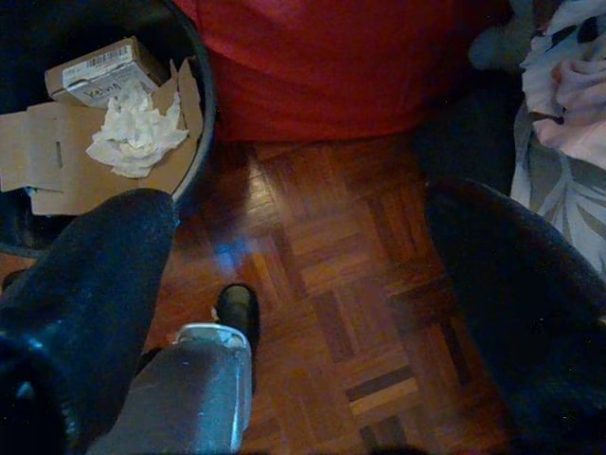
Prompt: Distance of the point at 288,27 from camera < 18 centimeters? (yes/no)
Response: no

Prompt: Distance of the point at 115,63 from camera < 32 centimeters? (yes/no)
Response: no

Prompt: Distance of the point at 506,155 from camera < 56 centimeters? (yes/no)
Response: yes

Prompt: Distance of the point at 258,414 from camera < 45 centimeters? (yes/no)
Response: no

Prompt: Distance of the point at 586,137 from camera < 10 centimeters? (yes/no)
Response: no

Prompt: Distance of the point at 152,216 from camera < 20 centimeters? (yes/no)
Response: yes

